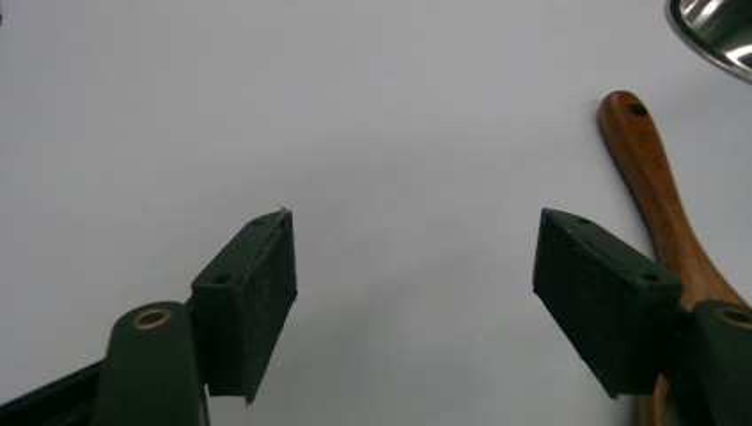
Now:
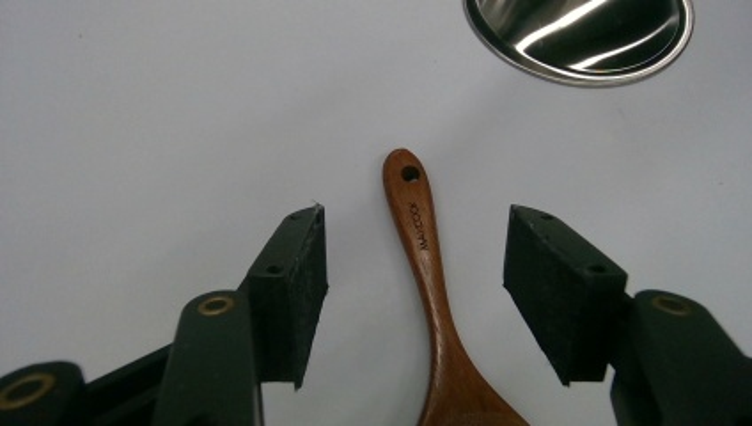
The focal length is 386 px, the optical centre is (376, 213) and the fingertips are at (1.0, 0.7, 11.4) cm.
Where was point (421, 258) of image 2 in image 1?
[655, 174]
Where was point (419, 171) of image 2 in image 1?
[645, 109]
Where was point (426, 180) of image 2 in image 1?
[651, 118]
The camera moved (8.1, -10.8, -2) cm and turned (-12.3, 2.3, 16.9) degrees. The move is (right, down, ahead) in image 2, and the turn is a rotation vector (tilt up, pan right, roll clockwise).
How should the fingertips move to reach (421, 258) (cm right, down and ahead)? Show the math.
Match in image 1: (655, 174)
Lens distortion: small
Without the rotation = (655, 174) rotated by (12.3, -2.3, -16.9) degrees = (614, 8)
Shift in y = 8 − 258 = -250 px
Pixels from centre = 8 − 213 = -205 px
Depth = (focal length × move down − pixels from centre × move ahead) ÷ shift = (386 × (-10.8) − (-205) × (-2)) ÷ (-250) = (-4168.8 − 410) ÷ (-250) = -4578.8 ÷ (-250) = 18.3 cm
Right of the camera = (x − centre x) × depth ÷ focal length = (421 − 376) × 18.3 ÷ 386 = 2.1 cm
Down from the camera = (y − centre y) × depth ÷ focal length = (258 − 213) × 18.3 ÷ 386 = 2.1 cm
Offset = (right, down, depth) − fingertips = (2.1, 2.1, 18.3) − (1.0, 0.7, 11.4) = (1.1, 1.4, 6.9) cm
Would the fingertips close on that exact spot? no
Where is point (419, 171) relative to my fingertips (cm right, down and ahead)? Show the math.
Match in image 1: (645, 109)
Lens distortion: small
Without the rotation = (645, 109) rotated by (12.3, -2.3, -16.9) degrees = (593, -63)
Shift in y = -63 − 171 = -234 px
Pixels from centre = -63 − 213 = -276 px
Depth = (focal length × move down − pixels from centre × move ahead) ÷ shift = (386 × (-10.8) − (-276) × (-2)) ÷ (-234) = (-4168.8 − 552) ÷ (-234) = -4720.8 ÷ (-234) = 20.2 cm
Right of the camera = (x − centre x) × depth ÷ focal length = (419 − 376) × 20.2 ÷ 386 = 2.3 cm
Down from the camera = (y − centre y) × depth ÷ focal length = (171 − 213) × 20.2 ÷ 386 = -2.2 cm
Offset = (right, down, depth) − fingertips = (2.3, -2.2, 20.2) − (1.0, 0.7, 11.4) = (1.3, -2.9, 8.8) cm
Would the fingertips close on that exact spot? no
